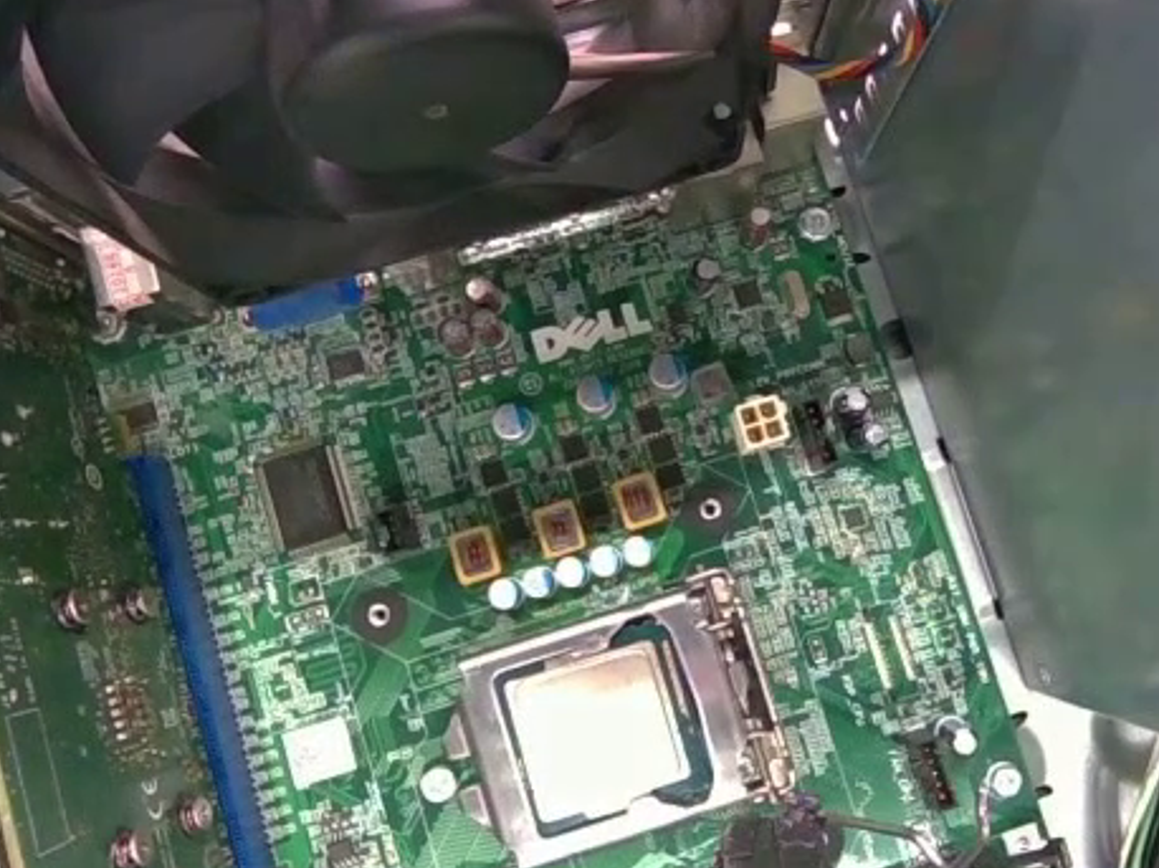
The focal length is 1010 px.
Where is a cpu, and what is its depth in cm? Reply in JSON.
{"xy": [593, 725], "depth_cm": 21.0}
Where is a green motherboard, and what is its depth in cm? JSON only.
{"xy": [413, 580], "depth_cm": 21.7}
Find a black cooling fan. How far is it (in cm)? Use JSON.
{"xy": [388, 24], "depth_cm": 11.4}
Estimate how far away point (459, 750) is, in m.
0.211
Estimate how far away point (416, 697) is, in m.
0.214
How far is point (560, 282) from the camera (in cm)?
22.8
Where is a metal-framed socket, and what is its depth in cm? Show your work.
Location: (732, 692)
Endpoints: (482, 769), (755, 677)
Size in the image = sqrt((755 - 482)^2 + (769 - 677)^2) = 288 px
Real size ≈ 6.0 cm
Distance = focal length * real size / size in the image = 1010 * 6.0 / 288 = 21.0 cm
